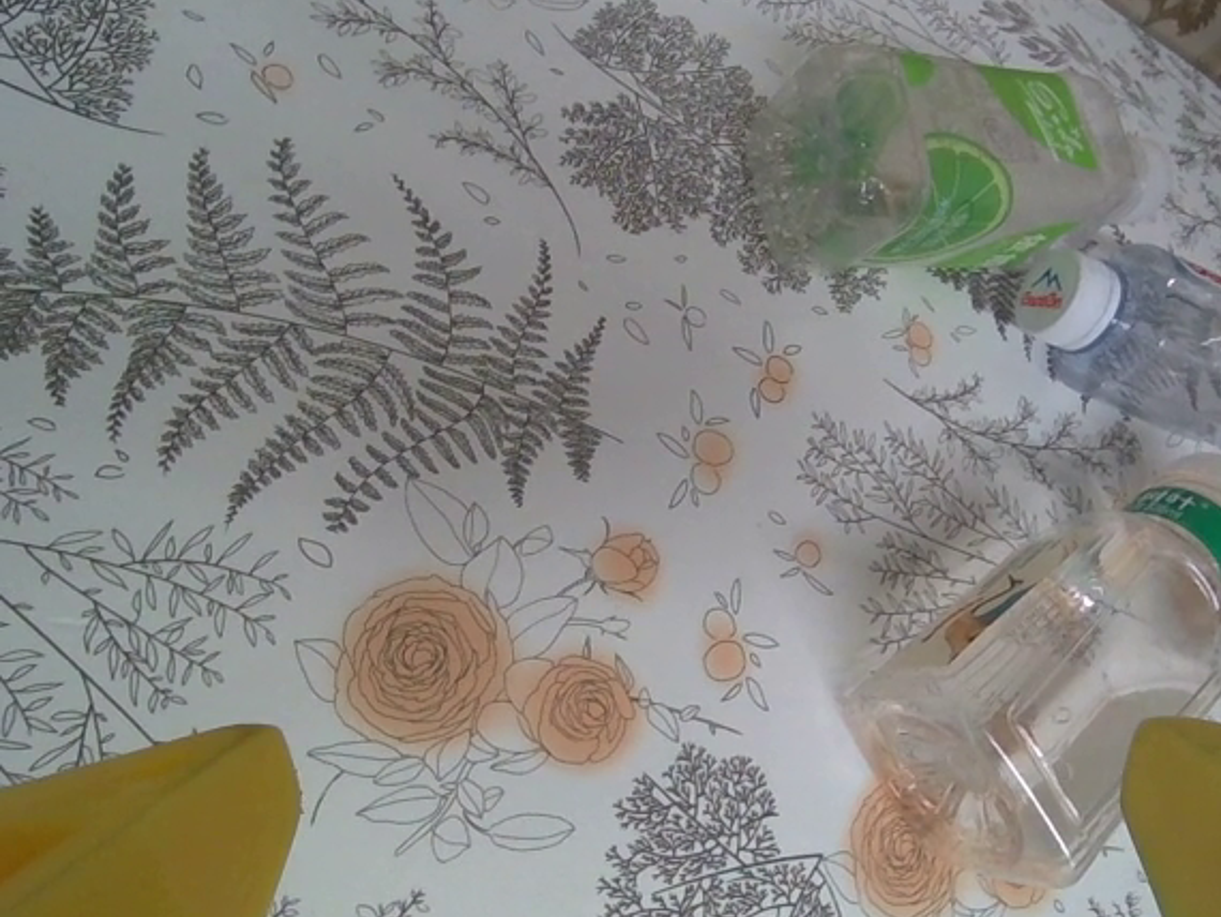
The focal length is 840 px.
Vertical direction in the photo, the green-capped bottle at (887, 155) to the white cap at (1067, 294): down.
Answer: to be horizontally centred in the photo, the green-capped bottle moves left.
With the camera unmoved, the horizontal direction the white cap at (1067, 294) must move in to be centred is left.
